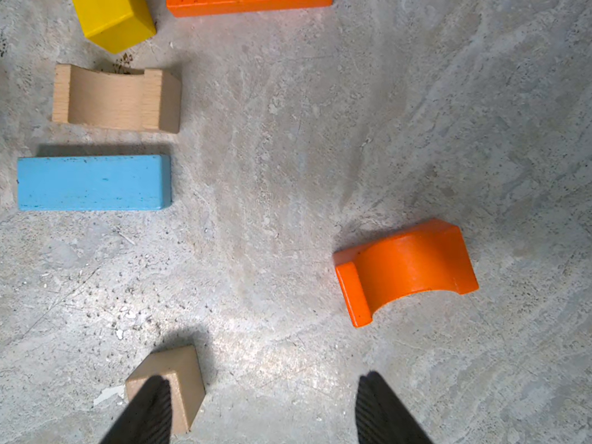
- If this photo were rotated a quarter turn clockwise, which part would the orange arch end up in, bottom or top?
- bottom
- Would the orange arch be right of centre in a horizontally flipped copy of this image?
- no
